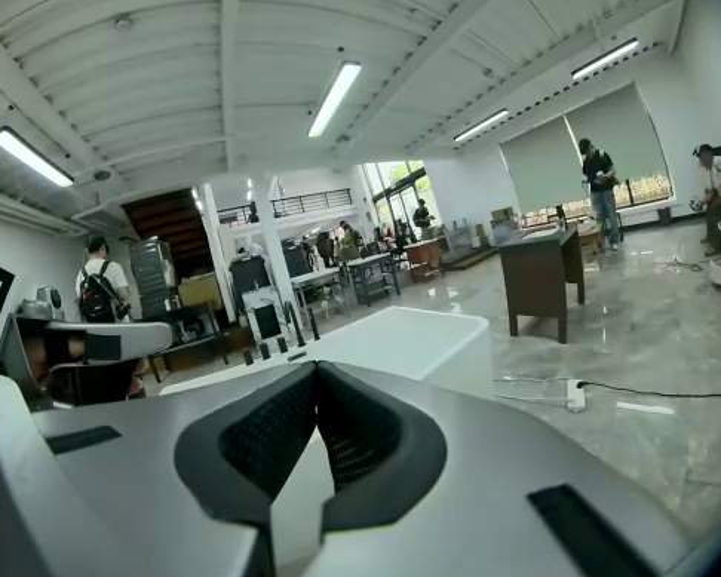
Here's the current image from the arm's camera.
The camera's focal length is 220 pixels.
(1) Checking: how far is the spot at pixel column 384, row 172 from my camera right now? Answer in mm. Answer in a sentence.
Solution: From where the picture was taken, the spot at pixel column 384, row 172 is about 4977 mm away.
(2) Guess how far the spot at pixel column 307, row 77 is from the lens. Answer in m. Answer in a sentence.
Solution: Along the camera's viewing axis, the spot at pixel column 307, row 77 is 1.697 m out.
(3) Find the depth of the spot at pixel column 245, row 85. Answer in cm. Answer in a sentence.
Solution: Measured from the camera, the spot at pixel column 245, row 85 is 148.9 cm away.
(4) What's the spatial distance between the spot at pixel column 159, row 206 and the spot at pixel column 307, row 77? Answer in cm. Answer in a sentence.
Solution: Measured in 3D, the distance from the spot at pixel column 159, row 206 to the spot at pixel column 307, row 77 is 320.1 cm.
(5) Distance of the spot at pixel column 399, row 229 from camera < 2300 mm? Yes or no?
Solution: No
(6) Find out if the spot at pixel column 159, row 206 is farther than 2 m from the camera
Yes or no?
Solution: Yes
